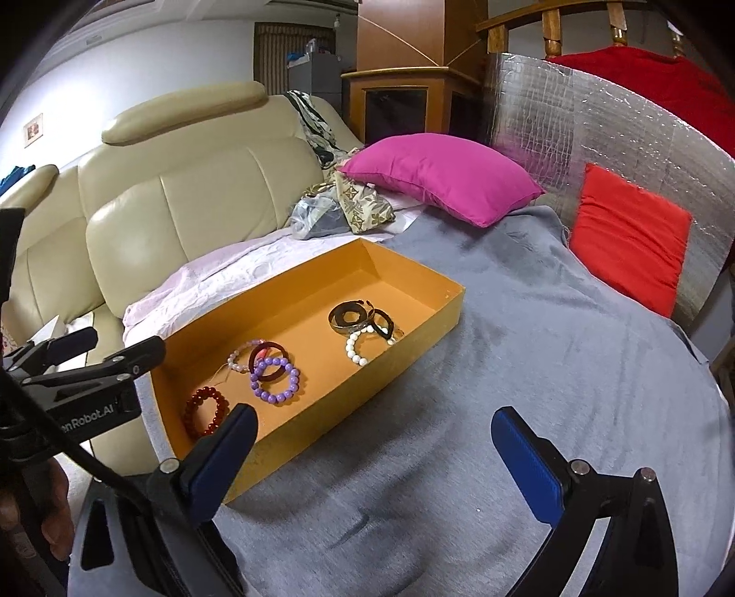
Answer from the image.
Give a pixel on a grey blanket, and its distance along the optical axis in cm. Format: JSON
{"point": [528, 368], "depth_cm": 32.2}
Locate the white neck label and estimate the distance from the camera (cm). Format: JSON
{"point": null, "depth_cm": null}
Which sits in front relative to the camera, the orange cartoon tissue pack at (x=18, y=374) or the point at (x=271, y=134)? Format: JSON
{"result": null}
